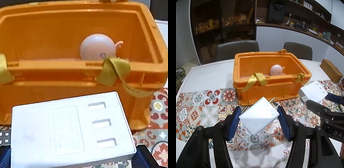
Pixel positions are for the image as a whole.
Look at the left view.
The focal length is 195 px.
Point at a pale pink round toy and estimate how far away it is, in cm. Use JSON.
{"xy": [98, 48], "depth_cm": 36.0}
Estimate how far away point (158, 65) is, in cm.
20.9
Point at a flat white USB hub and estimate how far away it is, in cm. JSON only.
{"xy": [69, 133], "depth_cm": 11.5}
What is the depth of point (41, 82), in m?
0.245
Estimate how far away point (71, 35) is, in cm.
37.7
